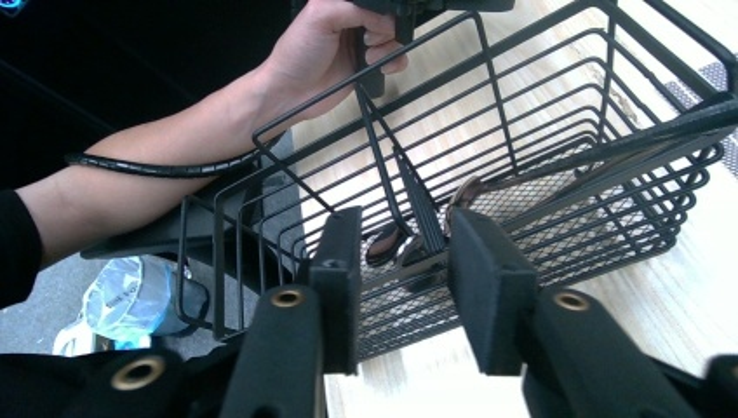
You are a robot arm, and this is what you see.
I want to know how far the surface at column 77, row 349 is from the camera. Looking through the camera, the surface at column 77, row 349 is about 47.1 inches away.
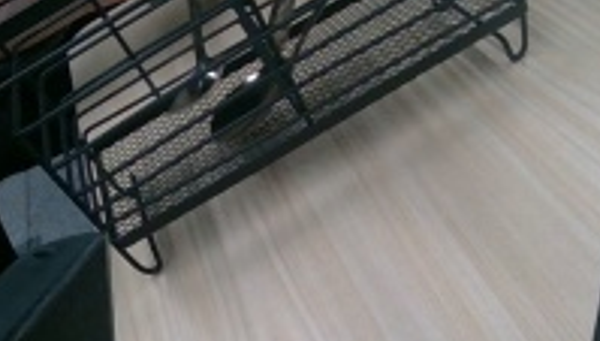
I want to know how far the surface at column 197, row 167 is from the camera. Looking through the camera, the surface at column 197, row 167 is about 12.6 inches away.
